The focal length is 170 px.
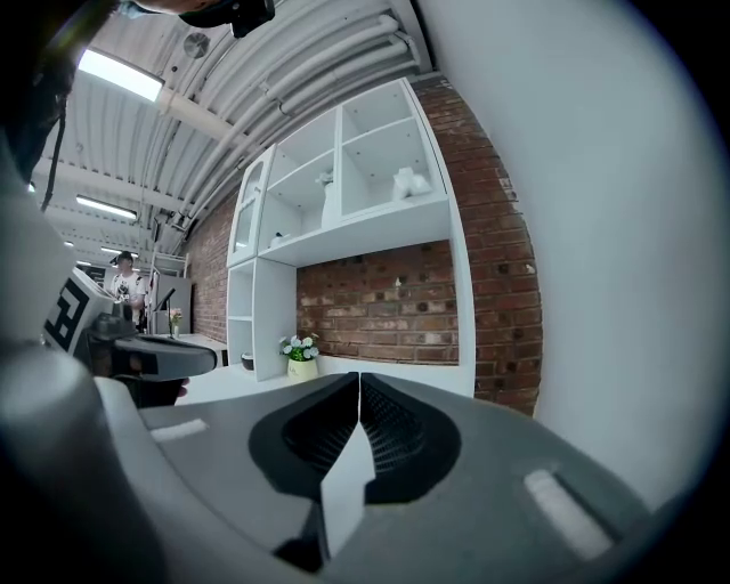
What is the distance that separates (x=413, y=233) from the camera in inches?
19.73

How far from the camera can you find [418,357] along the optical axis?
0.620m

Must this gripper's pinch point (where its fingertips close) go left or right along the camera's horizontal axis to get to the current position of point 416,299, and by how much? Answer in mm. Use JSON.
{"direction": "right", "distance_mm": 218}

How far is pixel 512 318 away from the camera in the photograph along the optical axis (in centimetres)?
48.3

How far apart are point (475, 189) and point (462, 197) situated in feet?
0.217

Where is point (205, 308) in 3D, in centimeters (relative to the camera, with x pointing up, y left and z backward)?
(-22.7, 185.5, -163.3)

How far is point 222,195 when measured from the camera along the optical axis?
1.745m

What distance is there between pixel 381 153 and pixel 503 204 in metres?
0.501

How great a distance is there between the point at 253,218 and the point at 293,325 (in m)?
0.516

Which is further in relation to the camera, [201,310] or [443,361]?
[201,310]

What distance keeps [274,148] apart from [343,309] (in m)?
0.903

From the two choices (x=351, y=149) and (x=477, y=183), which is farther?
(x=477, y=183)

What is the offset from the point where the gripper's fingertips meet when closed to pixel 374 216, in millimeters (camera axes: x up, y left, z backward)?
(233, -38, -296)

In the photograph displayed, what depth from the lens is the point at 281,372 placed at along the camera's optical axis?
0.662 meters

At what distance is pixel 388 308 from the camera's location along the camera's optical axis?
69.0cm

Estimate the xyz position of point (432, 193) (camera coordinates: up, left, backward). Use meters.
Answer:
(0.216, -0.159, -0.342)

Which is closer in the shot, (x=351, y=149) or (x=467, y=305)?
(x=467, y=305)

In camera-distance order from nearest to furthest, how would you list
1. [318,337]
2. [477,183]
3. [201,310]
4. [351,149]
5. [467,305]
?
[467,305]
[351,149]
[477,183]
[318,337]
[201,310]

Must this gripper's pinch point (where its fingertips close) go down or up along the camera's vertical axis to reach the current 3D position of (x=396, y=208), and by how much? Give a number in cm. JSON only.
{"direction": "up", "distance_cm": 24.4}

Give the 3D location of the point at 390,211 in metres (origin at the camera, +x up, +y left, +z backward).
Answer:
(0.185, -0.068, -0.385)

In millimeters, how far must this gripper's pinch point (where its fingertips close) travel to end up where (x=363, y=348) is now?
649

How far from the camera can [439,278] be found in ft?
2.008

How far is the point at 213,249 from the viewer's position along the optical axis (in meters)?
1.664

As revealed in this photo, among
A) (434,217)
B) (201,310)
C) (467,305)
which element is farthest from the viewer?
(201,310)

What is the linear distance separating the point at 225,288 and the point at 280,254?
122.6 centimetres

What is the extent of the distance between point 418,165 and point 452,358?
29.17 inches

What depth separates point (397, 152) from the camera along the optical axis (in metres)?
0.507
